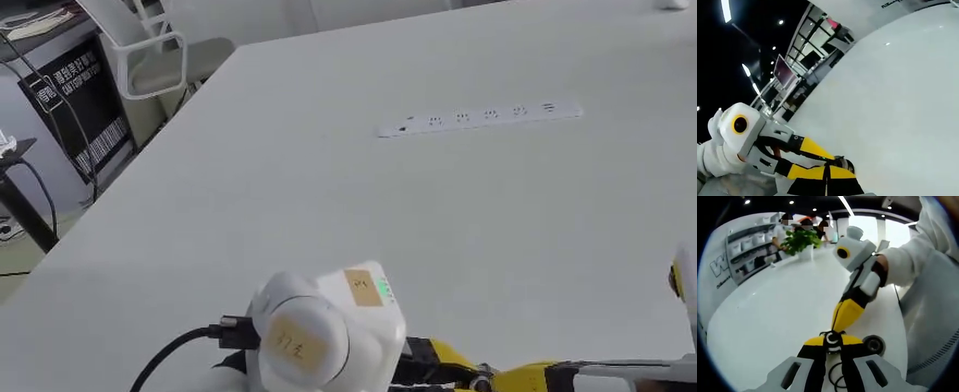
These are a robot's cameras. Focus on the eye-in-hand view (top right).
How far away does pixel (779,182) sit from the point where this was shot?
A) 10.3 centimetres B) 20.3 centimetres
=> B
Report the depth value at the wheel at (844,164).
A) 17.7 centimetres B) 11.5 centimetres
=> B
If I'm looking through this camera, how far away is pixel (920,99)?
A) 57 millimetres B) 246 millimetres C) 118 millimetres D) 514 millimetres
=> C
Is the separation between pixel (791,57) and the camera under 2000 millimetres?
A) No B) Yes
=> A
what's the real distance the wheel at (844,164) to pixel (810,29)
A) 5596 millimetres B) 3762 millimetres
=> B
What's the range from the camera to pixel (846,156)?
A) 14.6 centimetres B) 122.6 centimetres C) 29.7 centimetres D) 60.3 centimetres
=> A
